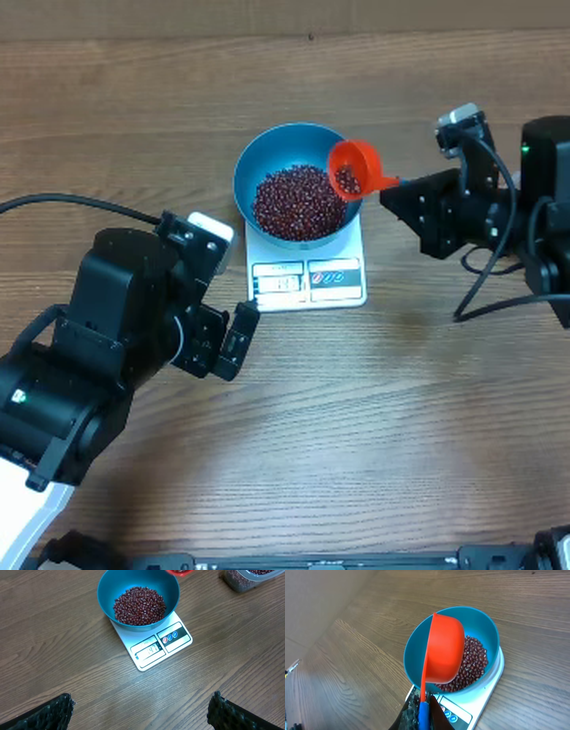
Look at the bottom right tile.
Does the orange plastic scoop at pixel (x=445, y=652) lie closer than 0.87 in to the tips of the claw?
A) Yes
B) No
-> B) No
